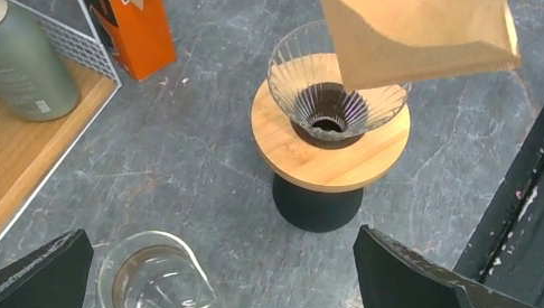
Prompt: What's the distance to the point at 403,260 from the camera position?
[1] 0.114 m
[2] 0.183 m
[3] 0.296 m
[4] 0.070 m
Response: [1] 0.114 m

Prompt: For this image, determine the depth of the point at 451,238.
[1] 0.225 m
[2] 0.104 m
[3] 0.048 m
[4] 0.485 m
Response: [4] 0.485 m

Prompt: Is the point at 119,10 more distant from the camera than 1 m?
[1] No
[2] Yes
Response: [1] No

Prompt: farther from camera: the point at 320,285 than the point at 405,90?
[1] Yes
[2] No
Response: [1] Yes

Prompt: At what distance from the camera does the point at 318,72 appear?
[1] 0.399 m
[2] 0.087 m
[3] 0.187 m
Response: [1] 0.399 m

